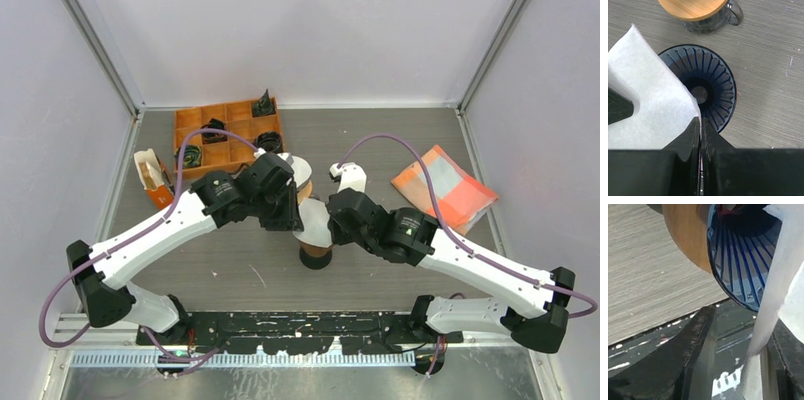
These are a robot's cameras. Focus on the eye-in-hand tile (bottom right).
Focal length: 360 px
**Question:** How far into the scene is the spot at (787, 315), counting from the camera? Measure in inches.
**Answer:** ~6.5 inches

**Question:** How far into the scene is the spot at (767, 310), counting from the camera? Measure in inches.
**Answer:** ~5.0 inches

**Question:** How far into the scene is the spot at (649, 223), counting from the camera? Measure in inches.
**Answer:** ~13.2 inches

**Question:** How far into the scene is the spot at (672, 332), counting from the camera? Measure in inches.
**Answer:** ~15.9 inches

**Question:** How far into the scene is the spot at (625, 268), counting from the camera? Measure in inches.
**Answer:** ~13.7 inches

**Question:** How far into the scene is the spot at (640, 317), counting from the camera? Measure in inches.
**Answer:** ~14.9 inches

